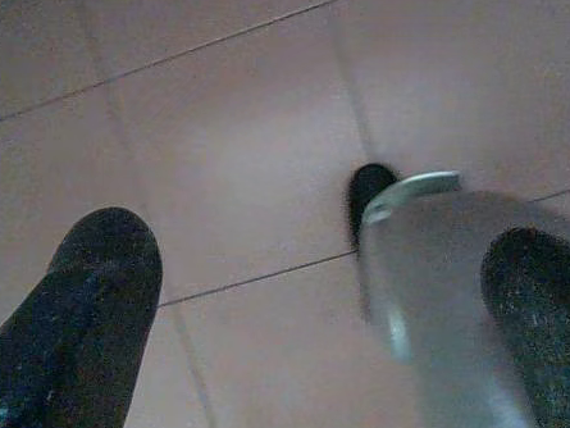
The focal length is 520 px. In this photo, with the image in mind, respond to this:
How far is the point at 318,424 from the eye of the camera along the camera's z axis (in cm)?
66.4

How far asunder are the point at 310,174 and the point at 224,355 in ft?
0.866

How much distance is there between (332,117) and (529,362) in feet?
1.827

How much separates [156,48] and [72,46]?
116mm

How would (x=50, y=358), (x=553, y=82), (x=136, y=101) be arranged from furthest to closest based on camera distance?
(x=136, y=101), (x=553, y=82), (x=50, y=358)

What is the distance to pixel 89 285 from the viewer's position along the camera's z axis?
0.072m

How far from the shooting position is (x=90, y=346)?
0.218ft

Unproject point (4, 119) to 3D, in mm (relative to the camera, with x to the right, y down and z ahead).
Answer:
(-378, -127, 697)

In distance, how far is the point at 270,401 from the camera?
2.209 feet

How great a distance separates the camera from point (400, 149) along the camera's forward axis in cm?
61.3

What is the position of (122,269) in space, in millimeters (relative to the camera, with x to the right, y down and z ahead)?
(-25, 9, 81)

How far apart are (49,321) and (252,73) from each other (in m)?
0.600

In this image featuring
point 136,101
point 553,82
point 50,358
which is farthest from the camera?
point 136,101

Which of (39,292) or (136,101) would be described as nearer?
(39,292)

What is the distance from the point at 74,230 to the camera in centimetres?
9.2

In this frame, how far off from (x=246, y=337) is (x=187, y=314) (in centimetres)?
8.5

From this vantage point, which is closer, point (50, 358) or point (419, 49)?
point (50, 358)

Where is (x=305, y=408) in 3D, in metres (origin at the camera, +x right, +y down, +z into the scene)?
(0.027, 0.253, 0.664)

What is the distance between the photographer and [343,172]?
62.7 centimetres

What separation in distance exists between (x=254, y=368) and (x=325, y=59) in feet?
1.319

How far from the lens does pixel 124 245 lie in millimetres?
88

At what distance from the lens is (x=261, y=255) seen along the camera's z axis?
651 mm
